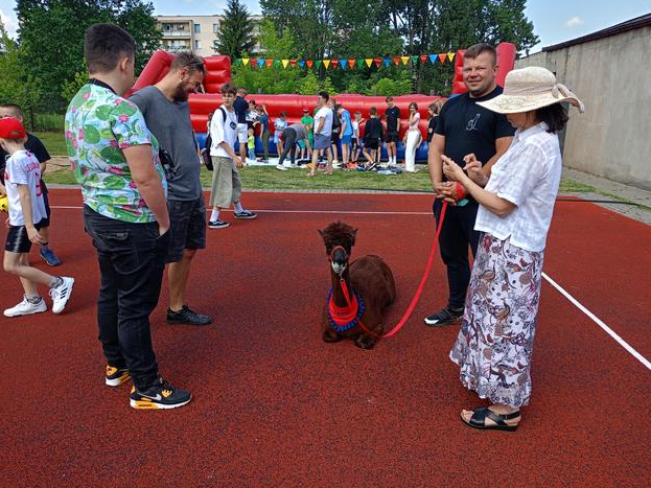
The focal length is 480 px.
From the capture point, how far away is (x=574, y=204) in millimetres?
10140

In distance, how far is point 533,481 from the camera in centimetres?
259

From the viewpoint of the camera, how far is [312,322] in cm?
449

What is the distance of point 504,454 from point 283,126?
14580 mm

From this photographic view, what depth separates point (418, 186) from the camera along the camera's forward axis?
12433mm

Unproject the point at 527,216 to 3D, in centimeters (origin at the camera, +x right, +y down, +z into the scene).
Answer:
(111, -15, 263)

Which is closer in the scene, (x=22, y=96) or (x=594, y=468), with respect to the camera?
(x=594, y=468)

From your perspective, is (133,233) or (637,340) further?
(637,340)

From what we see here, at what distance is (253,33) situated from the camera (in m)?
57.1

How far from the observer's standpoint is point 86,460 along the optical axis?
2678 millimetres

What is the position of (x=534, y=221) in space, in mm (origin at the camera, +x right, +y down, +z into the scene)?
(1145, -126, 2622)

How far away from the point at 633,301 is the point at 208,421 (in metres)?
4.56

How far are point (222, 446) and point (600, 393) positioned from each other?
104 inches

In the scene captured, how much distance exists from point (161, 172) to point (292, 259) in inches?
136

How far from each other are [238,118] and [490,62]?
12093 mm

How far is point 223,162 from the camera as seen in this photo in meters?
7.47

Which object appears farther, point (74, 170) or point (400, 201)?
point (400, 201)

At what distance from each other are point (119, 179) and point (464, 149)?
8.31ft

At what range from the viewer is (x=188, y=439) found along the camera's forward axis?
9.39 feet

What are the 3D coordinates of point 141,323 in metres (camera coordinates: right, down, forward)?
(-1.13, 0.49, 2.92)

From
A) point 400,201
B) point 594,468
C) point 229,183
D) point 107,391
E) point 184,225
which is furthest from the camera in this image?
point 400,201

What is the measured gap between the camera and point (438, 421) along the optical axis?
3.07 meters

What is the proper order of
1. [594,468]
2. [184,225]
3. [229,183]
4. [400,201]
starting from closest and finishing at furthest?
[594,468]
[184,225]
[229,183]
[400,201]
